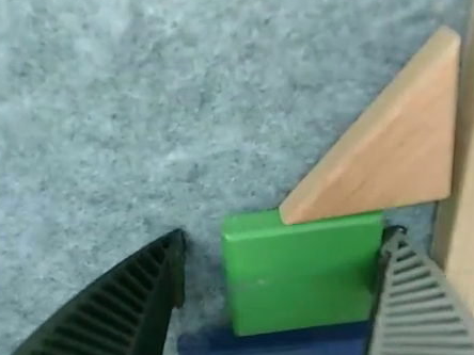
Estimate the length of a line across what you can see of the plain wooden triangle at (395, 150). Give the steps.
Physical size ≈ 2.4 cm
Endpoints: (359, 117), (446, 195)
Size in the image = √((446 − 359)² + (195 − 117)²) = 117 px
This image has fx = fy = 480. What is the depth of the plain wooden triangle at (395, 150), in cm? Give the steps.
Depth = focal length × physical size ÷ size in the image = 480 × 2.4 ÷ 117 = 9.8 cm
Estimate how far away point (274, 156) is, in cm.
10.0
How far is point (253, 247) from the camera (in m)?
0.10
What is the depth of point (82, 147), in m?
0.10
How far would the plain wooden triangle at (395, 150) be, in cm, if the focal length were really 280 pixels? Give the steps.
Depth = focal length × physical size ÷ size in the image = 280 × 2.4 ÷ 117 = 5.7 cm
